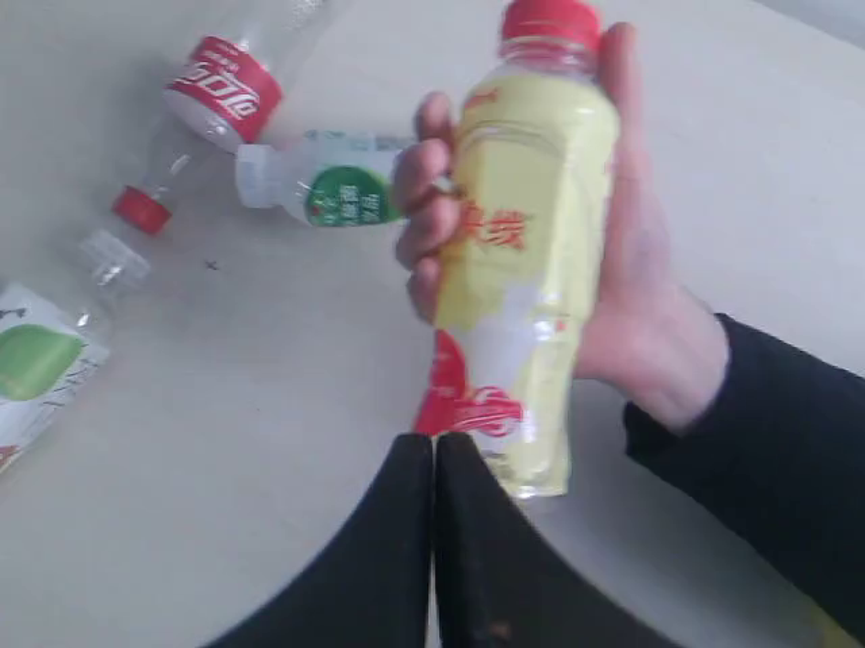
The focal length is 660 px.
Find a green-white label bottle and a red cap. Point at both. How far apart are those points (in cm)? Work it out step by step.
Green-white label bottle: pixel (331, 191), depth ≈ 40.0 cm
Red cap: pixel (550, 22), depth ≈ 23.8 cm
Offset in the image plane ≈ 10.7 cm
Depth offset = 40.0 − 23.8 = 16.2 cm
Distance = √(offset in the image plane² + depth offset²) = √(10.7² + 16.2²) = 19.4 cm
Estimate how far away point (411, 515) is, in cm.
8.8
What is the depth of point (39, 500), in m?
0.417
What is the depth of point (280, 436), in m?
0.435
